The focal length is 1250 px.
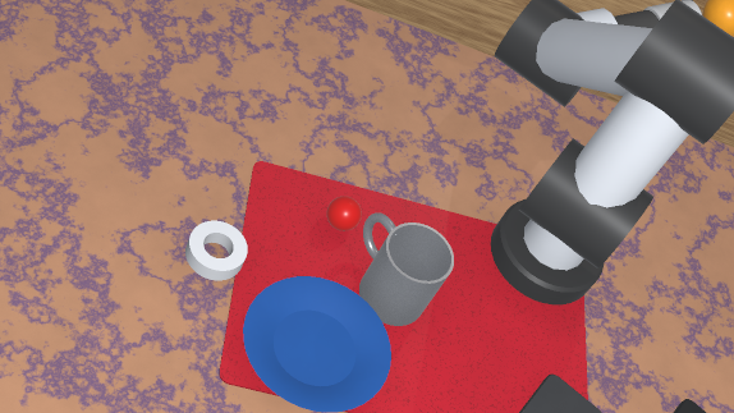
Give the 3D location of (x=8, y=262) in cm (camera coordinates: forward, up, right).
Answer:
(122.1, -5.6, -35.5)

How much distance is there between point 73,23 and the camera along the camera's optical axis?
1428 millimetres

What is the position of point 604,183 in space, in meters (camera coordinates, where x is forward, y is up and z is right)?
(1.295, 0.023, 0.242)

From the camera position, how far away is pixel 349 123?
1477 millimetres

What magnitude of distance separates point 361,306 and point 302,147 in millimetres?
221

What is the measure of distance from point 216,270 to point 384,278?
17.1 centimetres

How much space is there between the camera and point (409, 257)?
4.419ft

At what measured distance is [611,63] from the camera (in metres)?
1.305

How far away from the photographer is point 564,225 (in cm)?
133.1

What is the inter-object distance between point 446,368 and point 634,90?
34.4 centimetres

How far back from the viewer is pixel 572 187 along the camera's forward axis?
131.8cm

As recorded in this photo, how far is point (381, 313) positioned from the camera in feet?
4.312

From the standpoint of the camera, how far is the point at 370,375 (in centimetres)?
126.7

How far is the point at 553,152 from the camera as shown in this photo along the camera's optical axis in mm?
1559

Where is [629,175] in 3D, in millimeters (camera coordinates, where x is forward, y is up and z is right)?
(1281, 31, 265)
